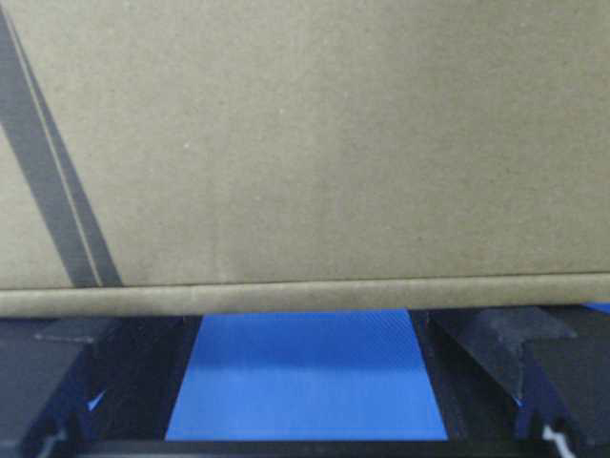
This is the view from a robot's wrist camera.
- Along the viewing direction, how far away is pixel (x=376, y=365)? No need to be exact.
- 241 millimeters.
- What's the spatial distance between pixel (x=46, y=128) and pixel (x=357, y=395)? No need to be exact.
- 187 millimeters.
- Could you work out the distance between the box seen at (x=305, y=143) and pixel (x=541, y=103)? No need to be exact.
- 32 millimeters.
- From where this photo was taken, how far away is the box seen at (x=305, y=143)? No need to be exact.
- 84 millimeters.
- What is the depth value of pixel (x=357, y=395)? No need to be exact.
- 244 millimeters.
